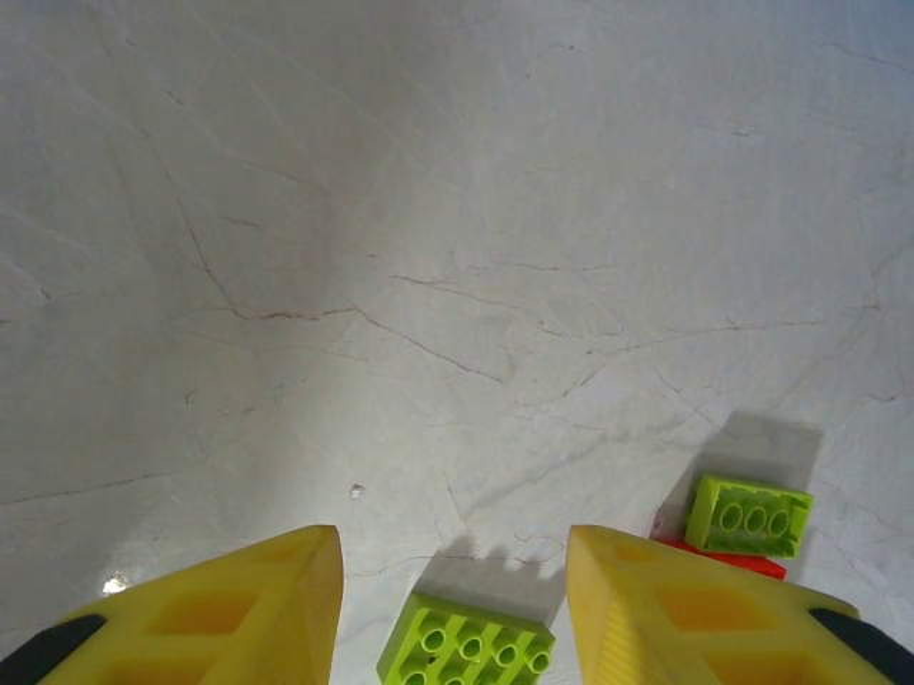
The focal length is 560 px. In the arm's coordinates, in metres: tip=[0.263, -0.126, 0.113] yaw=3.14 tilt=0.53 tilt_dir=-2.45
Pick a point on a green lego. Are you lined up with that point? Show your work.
Green lego: pixel (466, 650)
Where the gripper would land: (328, 422)
Gap right in the picture ≈ 0.043 m
Gap up in the picture ≈ -0.087 m
Picture right, in the arm's axes = (cos(yaw), sin(yaw)) = (cos(3.14), sin(3.14)) = (-1.000, 0.002)
Picture up, in the arm's axes = (-sin(yaw), cos(yaw)) = (-0.002, -1.000)
Move = gap right × picture right + gap up × picture up = 0.043 × (-1.000, 0.002) + (-0.087) × (-0.002, -1.000) = (-0.043, 0.087) m
Goal = tip + move = (0.263, -0.126) + (-0.043, 0.087) = (0.220, -0.039) m
Distance to move = √((-0.043)² + 0.087²) = 0.097 m
Lined up (within 0.02 m)? 0.097 ≥ 0.02, so no
